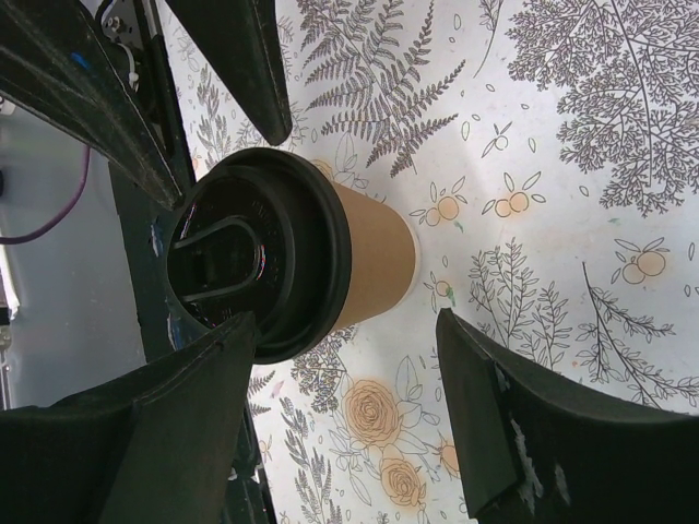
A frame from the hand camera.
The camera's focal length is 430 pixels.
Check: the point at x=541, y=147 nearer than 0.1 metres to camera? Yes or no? no
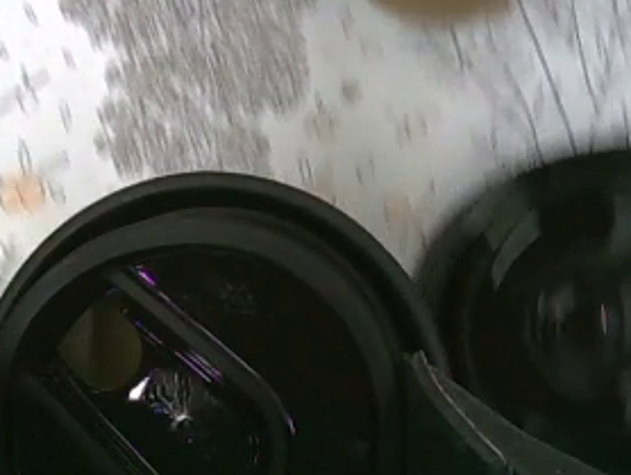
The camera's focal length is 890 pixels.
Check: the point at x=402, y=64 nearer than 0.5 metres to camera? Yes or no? yes
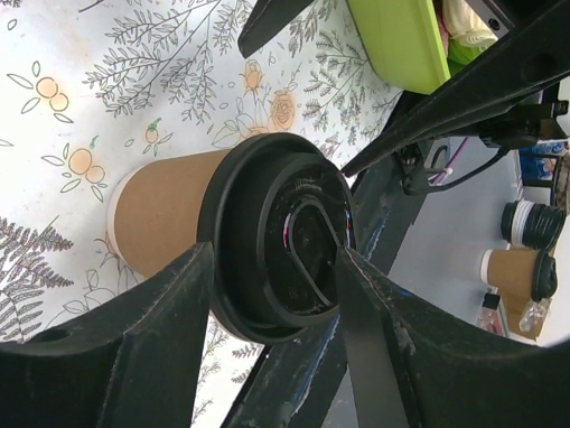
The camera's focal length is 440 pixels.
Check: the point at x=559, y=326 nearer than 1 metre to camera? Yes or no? no
